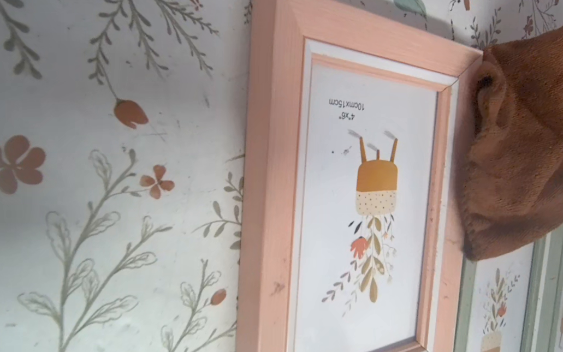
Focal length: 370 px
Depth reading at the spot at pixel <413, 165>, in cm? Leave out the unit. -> 20.7
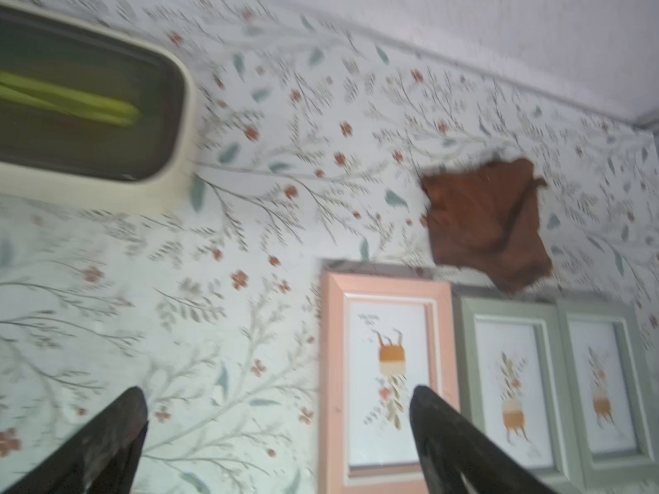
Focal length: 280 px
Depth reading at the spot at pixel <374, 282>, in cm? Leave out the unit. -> 30.5
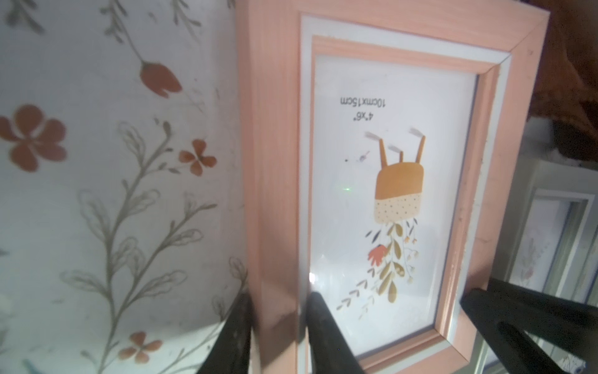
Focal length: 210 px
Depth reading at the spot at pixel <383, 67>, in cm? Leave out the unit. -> 8.5
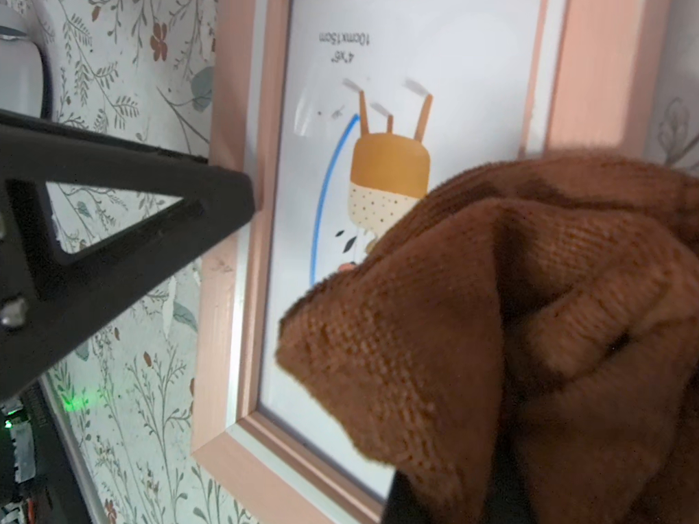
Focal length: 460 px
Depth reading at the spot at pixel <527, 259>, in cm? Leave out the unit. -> 8.6
